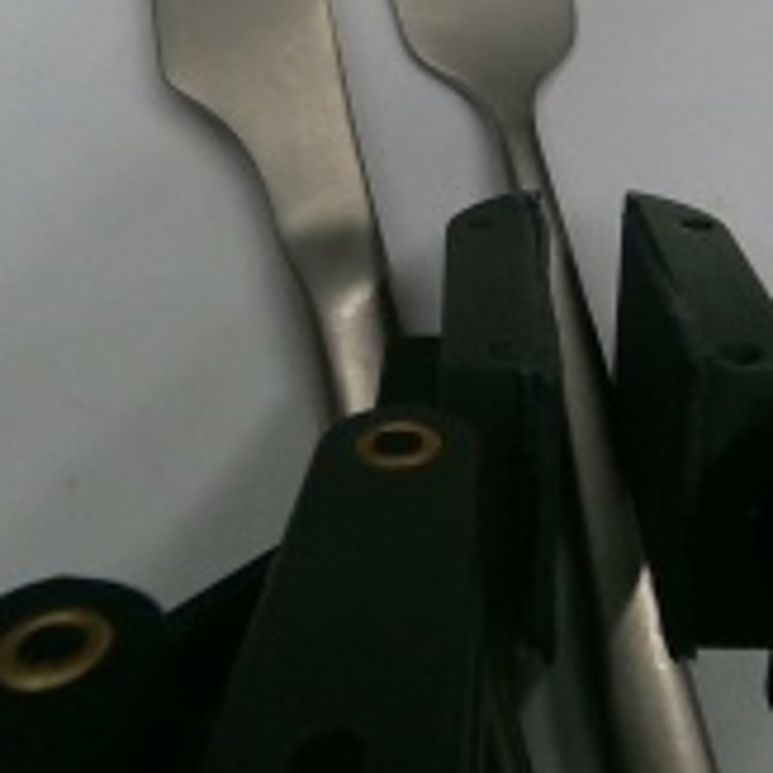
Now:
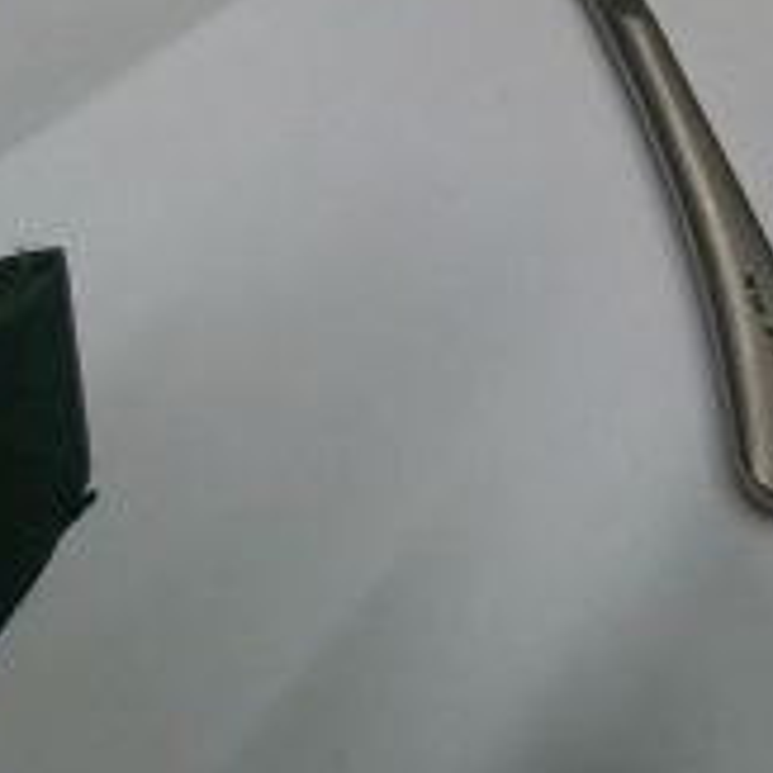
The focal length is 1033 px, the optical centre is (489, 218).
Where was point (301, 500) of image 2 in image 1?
out of view
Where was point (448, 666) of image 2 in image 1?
out of view
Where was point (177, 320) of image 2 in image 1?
out of view
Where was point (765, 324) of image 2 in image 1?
out of view
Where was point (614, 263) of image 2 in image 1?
out of view
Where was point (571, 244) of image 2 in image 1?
out of view
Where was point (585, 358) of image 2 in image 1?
out of view
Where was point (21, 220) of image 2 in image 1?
out of view
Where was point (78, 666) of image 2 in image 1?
out of view
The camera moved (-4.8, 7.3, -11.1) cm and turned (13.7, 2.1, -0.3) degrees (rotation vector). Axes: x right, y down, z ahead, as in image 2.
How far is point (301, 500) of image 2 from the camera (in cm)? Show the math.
Same point in image 1: out of view, so can't triangulate
Depth by eye ≈ 14.4 cm
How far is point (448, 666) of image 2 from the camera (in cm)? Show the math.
Same point in image 1: out of view, so can't triangulate
Depth by eye ≈ 13.1 cm
